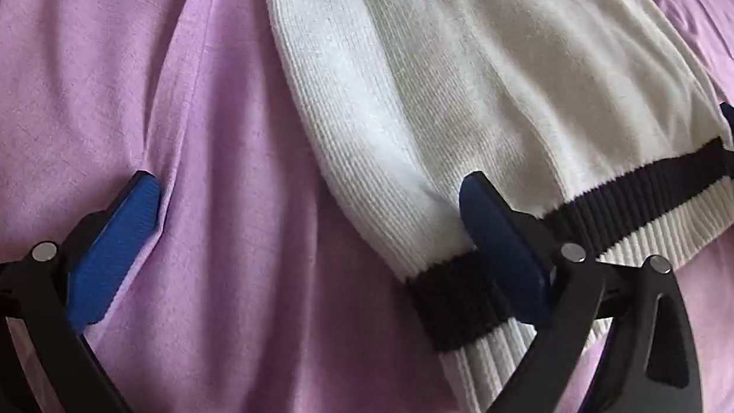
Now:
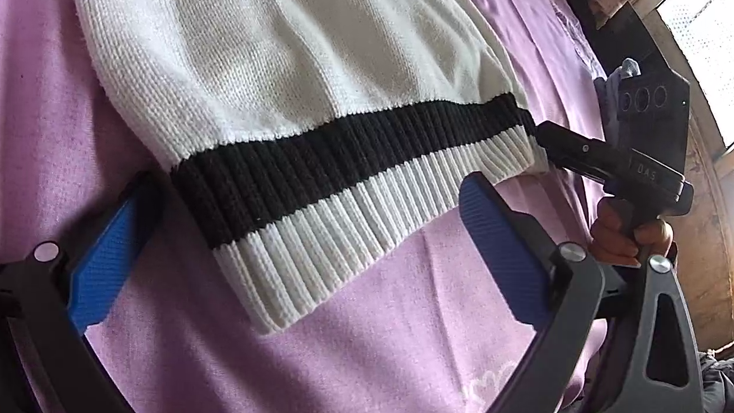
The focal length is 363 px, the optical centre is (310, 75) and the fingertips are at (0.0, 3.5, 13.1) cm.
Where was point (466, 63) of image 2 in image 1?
[679, 107]
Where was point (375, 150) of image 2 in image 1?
[599, 231]
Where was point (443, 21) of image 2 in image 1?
[654, 61]
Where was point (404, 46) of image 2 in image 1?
[626, 105]
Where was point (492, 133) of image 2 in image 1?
[701, 188]
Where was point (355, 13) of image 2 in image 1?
[577, 77]
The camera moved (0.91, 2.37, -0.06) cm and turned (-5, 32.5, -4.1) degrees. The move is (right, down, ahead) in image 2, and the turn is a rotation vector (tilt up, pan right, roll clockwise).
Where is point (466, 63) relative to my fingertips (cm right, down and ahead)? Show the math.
In image 1: (679, 107)
Lens distortion: too large to triangulate
Depth by eye ≈ 21.9 cm
Right of the camera ≈ 10.1 cm
Down from the camera ≈ -0.8 cm
From the fingertips = (right, down, depth) − fingertips = (10.1, -0.8, 21.9) − (0.0, 3.5, 13.1) = (10.1, -4.3, 8.8) cm
Between the fingers? no
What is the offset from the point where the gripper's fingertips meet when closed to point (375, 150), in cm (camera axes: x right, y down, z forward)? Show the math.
In image 1: (599, 231)
Lens distortion: too large to triangulate
Depth by eye ≈ 13.8 cm
Right of the camera = (x − centre x) × depth ÷ focal length = (375 − 310) × 13.8 ÷ 363 = 2.5 cm
Down from the camera = (y − centre y) × depth ÷ focal length = (150 − 75) × 13.8 ÷ 363 = 2.9 cm
From the fingertips = (right, down, depth) − fingertips = (2.5, 2.9, 13.8) − (0.0, 3.5, 13.1) = (2.5, -0.6, 0.7) cm
Between the fingers? maybe
